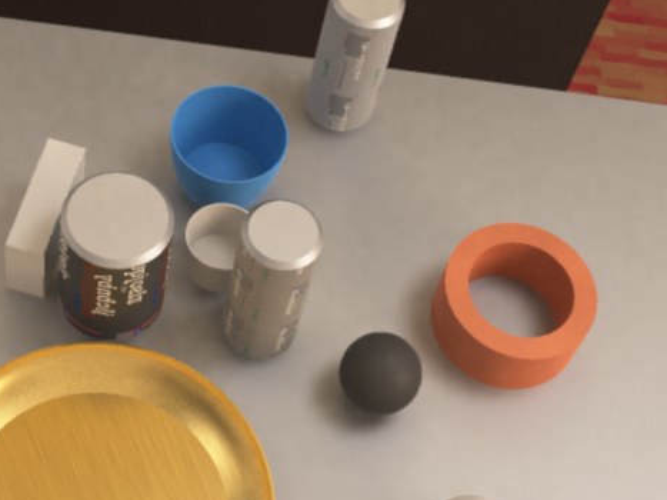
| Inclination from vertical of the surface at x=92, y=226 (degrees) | 90 degrees |
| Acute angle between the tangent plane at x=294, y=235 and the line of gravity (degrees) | 90 degrees |
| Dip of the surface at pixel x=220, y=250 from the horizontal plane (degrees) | 0 degrees |
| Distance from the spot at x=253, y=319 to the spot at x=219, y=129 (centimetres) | 19 cm |
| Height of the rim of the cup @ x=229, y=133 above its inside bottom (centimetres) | 6 cm |
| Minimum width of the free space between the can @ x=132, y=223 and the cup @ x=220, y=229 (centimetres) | 2 cm |
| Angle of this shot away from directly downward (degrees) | 32 degrees |
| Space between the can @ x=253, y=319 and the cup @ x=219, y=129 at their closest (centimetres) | 6 cm |
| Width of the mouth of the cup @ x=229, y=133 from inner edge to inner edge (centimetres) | 8 cm |
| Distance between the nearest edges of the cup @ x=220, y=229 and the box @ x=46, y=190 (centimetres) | 8 cm |
